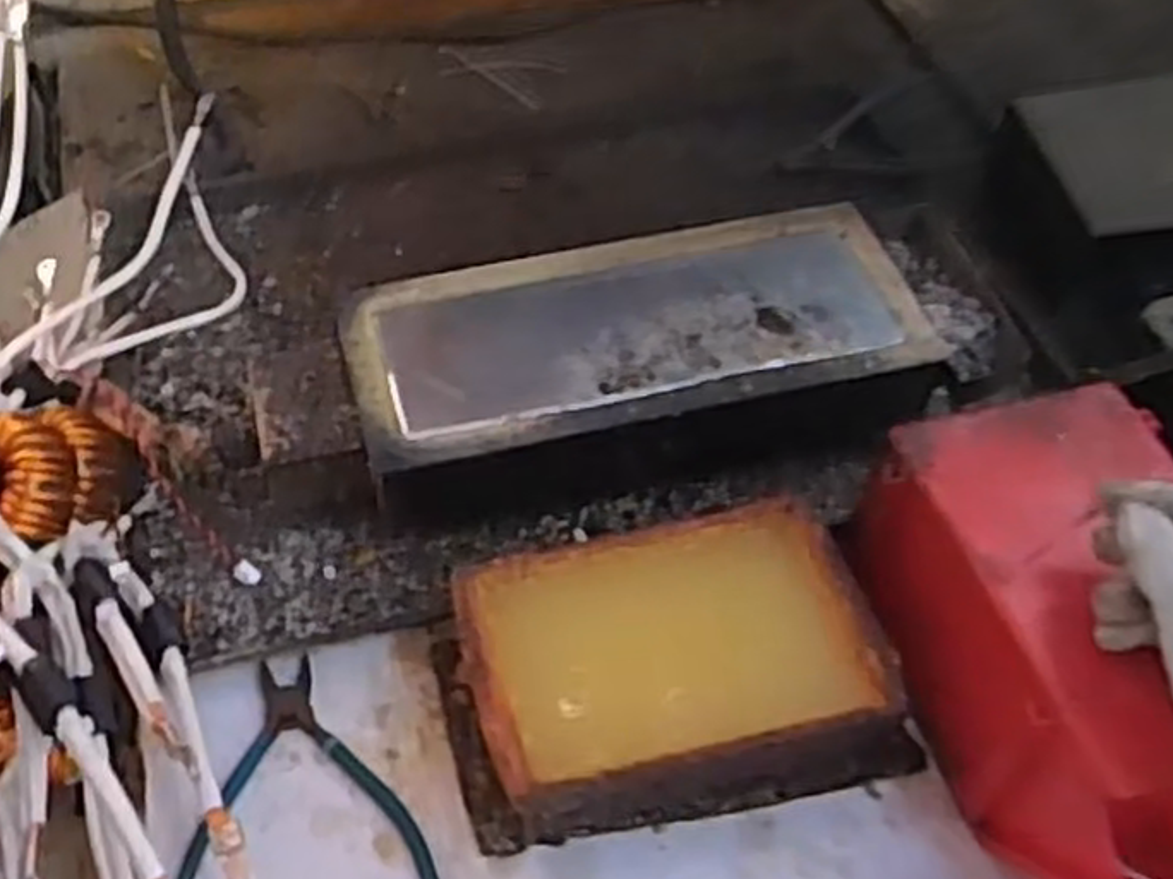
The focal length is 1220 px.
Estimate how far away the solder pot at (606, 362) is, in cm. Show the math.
Edges: (355, 412), (919, 300)
Real size ≈ 35.3 cm
Apparent size = √((919 − 355)² + (412 − 300)²) = 575 px
Depth = focal length × real size ÷ apparent size = 1220 × 35.3 ÷ 575 = 74.9 cm
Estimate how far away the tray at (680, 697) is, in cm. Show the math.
Edges: (446, 722), (879, 629)
Real size ≈ 23.0 cm
Apparent size = √((879 − 446)² + (722 − 629)²) = 443 px
Depth = focal length × real size ÷ apparent size = 1220 × 23.0 ÷ 443 = 63.3 cm
